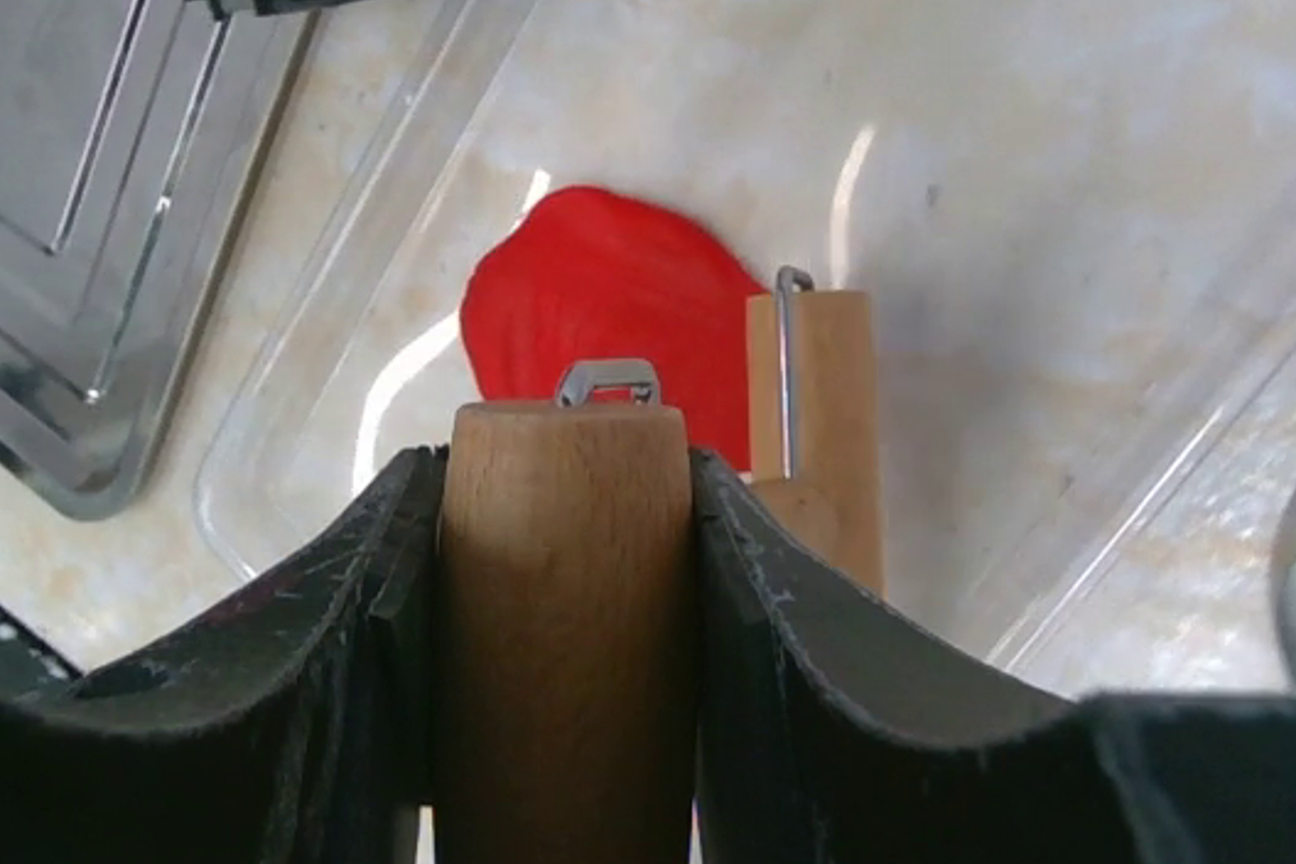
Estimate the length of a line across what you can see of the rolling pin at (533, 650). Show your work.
Actual span ≈ 2.6 cm
Edges: (442, 648), (694, 655)
Span in pixels = √((694 − 442)² + (655 − 648)²) = 252 px
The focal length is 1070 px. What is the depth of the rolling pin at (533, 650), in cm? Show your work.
Depth = focal length × actual span / span in pixels = 1070 × 2.6 / 252 = 11.0 cm
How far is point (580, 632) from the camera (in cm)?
10.4
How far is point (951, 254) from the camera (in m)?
0.288
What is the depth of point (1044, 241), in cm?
27.8
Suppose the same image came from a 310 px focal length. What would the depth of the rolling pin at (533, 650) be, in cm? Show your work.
Depth = focal length × actual span / span in pixels = 310 × 2.6 / 252 = 3.2 cm
